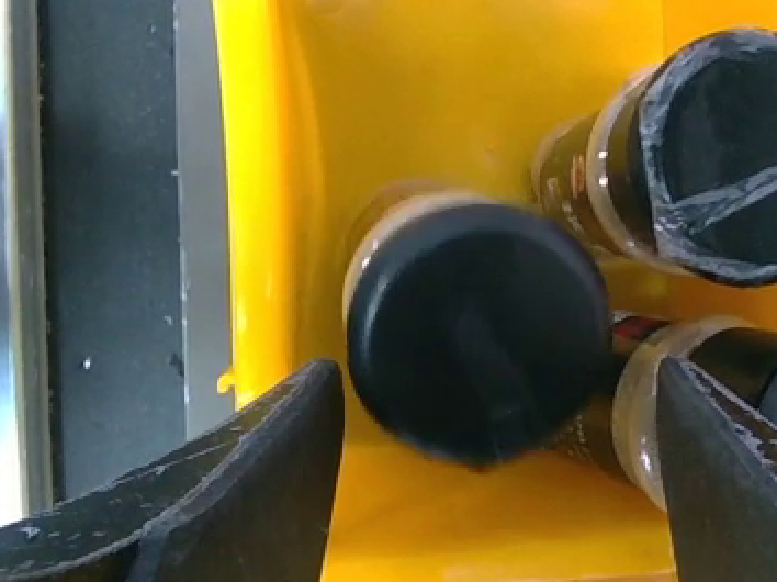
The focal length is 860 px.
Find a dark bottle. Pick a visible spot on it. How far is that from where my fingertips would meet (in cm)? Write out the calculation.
Where the fingertips would meet: pixel (498, 381), depth ≈ 14.9 cm
Dark bottle: pixel (473, 301), depth ≈ 13.5 cm
Ahead = object depth - fingertip depth = 13.5 - 14.9 = -1.4 cm
Right of the fingertips ≈ -0.4 cm
Down from the fingertips ≈ -1.4 cm
Distance = √(ahead² + right² + down²) = √((-1.4)² + (-0.4)² + (-1.4)²) = 2.0 cm
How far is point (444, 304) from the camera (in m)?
0.134
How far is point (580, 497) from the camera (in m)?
0.178
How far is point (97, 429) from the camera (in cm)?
23.3
